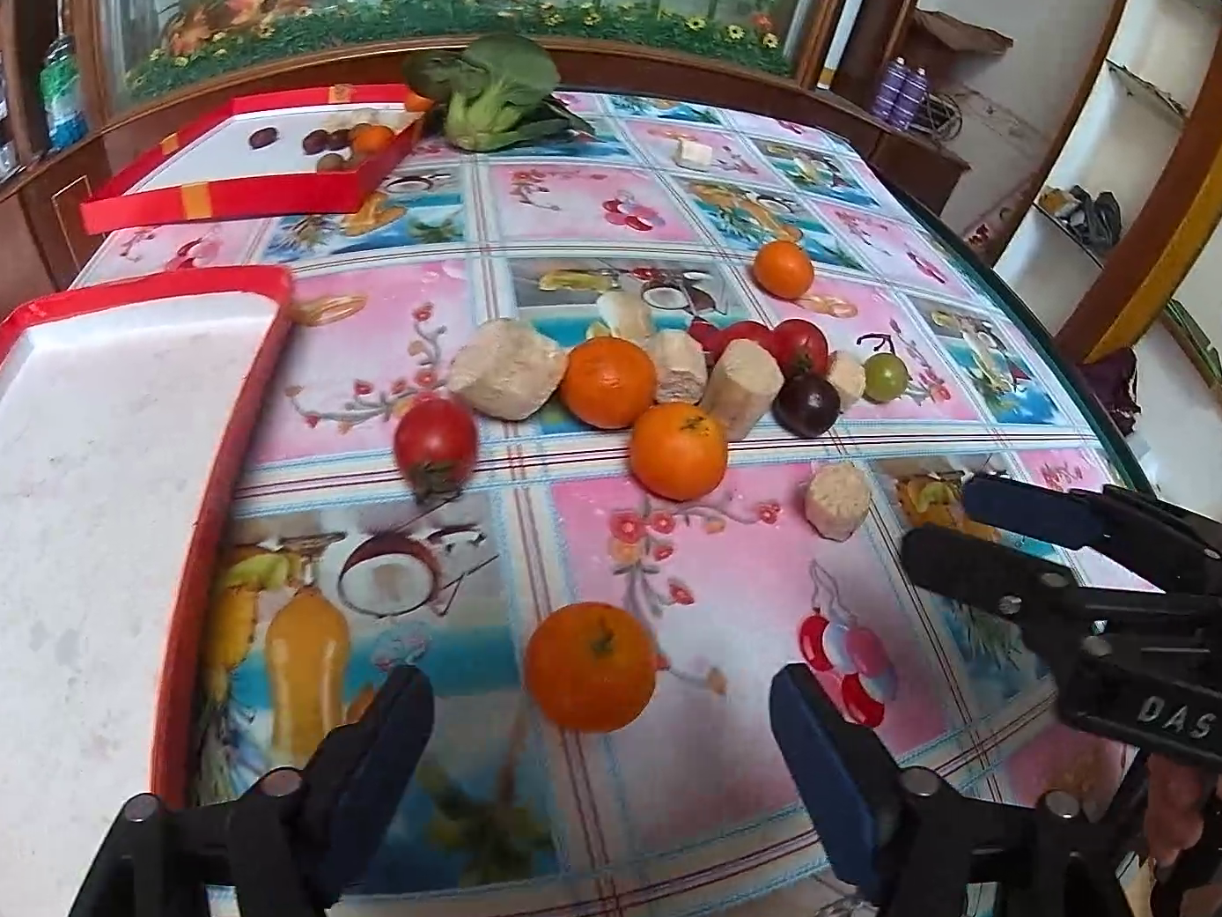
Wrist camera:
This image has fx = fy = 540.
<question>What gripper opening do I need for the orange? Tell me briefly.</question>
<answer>About 0.035 m across.</answer>
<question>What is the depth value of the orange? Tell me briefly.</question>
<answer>Depth: 0.130 m.</answer>
